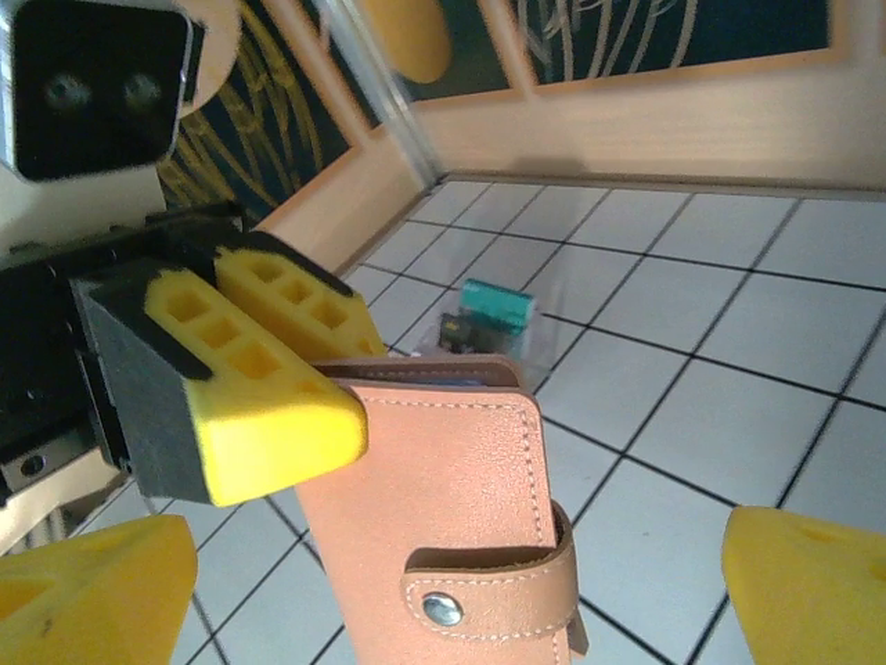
- Advising a photographer using on-camera flash on two matching objects: which risks being underexposed, the snap strap at (485,575) or the teal card at (496,299)?
- the teal card
- Does reaching the snap strap at (485,575) with the camera take a longer move than reaching the teal card at (496,299)?
- no
